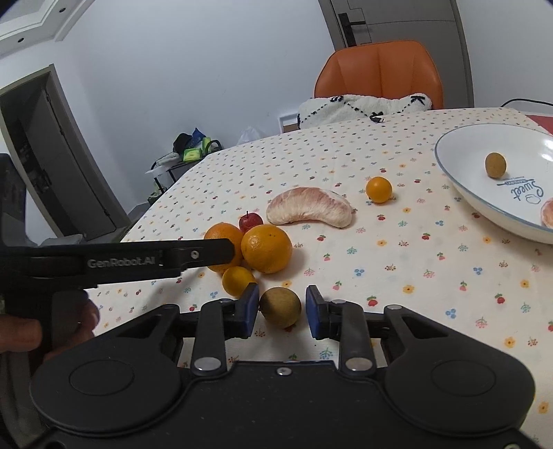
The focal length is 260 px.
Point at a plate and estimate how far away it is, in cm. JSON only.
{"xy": [496, 195], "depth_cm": 18.1}
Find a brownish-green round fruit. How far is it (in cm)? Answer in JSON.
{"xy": [279, 303], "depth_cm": 13.3}
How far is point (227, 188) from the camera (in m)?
0.382
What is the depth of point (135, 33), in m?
1.387
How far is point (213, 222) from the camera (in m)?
0.309
